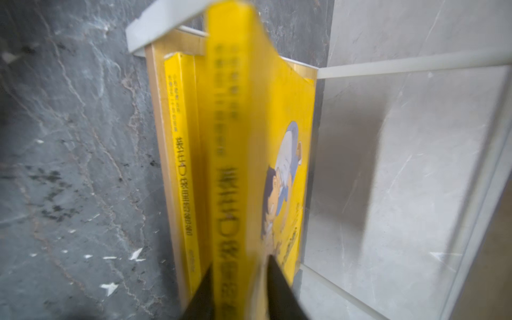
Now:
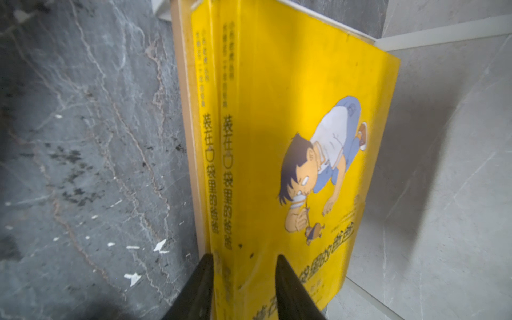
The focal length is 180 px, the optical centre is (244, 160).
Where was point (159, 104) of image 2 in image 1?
[134, 126]
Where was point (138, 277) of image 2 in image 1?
[115, 286]
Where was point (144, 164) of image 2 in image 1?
[120, 179]
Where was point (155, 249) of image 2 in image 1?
[132, 257]
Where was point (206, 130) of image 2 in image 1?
[179, 150]
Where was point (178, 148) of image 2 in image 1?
[152, 163]
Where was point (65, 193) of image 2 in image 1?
[44, 210]
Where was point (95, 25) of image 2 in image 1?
[76, 62]
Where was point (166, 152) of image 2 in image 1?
[141, 168]
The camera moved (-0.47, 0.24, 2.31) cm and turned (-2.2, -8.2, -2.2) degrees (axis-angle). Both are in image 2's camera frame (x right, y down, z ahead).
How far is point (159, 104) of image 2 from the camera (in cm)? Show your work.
Same point in image 1: (134, 126)
Lens distortion: small
Corrected for the turn = (134, 126) rotated by (2.2, 8.2, 2.2) degrees = (167, 118)
Disparity in y = 118 − 104 = 14 px
Pixels from centre = 118 − 160 = -42 px
Depth = (focal length × move down − pixels from centre × move ahead) / disparity = (180 × 0.24 − (-42) × 2.31) / 14 = (43.2 − (-97.02)) / 14 = 140.22 / 14 = 10.0 cm
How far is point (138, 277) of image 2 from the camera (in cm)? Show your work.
Same point in image 1: (115, 286)
Lens distortion: small, but non-square pixels can throw off triangulation
Depth ≈ 12.5 cm
